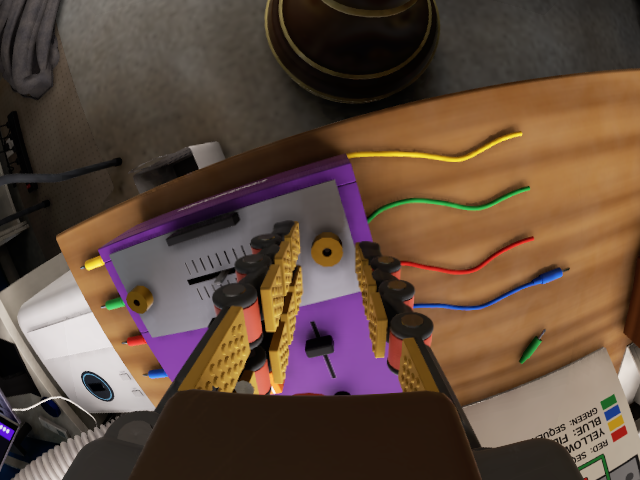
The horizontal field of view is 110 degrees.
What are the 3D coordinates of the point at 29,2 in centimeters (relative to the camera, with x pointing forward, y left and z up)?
(74.7, 122.5, 100.1)

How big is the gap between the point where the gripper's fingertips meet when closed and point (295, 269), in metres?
0.022

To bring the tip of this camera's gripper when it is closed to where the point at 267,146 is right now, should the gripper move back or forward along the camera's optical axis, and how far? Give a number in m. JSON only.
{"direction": "forward", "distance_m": 0.090}

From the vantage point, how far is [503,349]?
322 mm

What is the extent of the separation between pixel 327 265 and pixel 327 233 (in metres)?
0.019

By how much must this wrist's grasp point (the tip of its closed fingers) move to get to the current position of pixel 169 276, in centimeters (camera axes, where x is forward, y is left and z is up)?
(5.1, 11.1, -0.9)

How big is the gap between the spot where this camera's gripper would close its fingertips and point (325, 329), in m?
0.080

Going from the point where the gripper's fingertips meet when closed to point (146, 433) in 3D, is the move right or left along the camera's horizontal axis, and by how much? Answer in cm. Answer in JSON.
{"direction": "left", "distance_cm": 3.6}

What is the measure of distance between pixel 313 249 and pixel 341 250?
16 millimetres

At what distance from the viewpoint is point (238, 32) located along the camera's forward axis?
3.183 ft

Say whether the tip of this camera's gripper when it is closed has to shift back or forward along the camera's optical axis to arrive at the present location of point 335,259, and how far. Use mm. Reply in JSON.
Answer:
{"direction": "forward", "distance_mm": 29}

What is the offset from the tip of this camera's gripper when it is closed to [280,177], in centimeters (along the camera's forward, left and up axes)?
(6.0, 3.2, 6.0)

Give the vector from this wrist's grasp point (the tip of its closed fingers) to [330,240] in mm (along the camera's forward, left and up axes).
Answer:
(25, -2, 16)

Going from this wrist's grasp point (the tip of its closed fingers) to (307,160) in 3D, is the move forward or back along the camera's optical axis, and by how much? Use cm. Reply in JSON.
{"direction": "forward", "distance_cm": 9.3}

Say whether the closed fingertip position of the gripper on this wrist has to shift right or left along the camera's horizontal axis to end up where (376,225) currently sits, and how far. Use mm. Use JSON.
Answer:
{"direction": "right", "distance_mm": 44}

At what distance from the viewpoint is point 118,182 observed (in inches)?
45.75

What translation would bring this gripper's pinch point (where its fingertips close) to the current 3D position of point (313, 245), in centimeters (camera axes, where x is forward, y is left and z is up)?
(2.6, 0.8, 1.4)

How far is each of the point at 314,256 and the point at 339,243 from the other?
0.055 ft

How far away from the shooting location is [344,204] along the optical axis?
0.659 feet

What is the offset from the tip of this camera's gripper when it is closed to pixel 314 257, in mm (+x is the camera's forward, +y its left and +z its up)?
(29, 7, 6)
